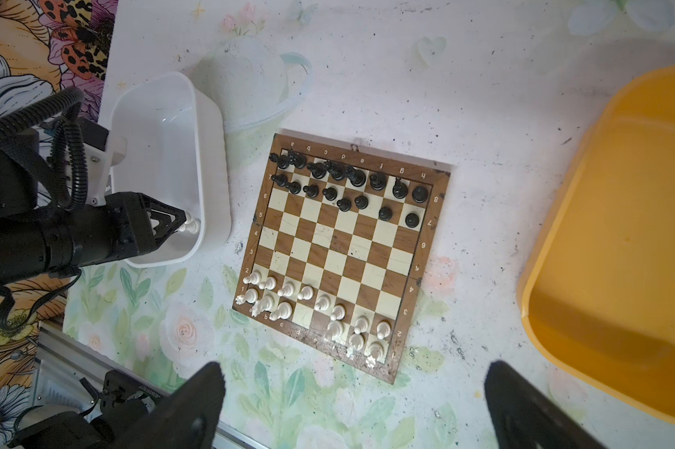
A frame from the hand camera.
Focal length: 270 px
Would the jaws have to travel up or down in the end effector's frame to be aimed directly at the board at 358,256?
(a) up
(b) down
b
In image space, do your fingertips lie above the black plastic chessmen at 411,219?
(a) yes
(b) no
b
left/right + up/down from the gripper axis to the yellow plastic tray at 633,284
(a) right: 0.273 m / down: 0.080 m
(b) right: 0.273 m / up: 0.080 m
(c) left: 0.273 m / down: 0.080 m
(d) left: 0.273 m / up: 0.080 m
a
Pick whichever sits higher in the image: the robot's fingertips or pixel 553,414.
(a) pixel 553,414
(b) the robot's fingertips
b
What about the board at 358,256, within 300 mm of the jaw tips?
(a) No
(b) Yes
b
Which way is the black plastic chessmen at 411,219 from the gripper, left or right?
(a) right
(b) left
a
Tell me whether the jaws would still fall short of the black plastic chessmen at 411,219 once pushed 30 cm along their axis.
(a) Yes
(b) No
b
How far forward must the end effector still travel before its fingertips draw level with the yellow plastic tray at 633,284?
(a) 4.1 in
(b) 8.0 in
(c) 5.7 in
c
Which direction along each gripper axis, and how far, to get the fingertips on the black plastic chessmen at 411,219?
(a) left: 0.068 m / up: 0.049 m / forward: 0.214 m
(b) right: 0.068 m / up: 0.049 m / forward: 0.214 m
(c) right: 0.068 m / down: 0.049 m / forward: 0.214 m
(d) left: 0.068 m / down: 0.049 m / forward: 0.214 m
c
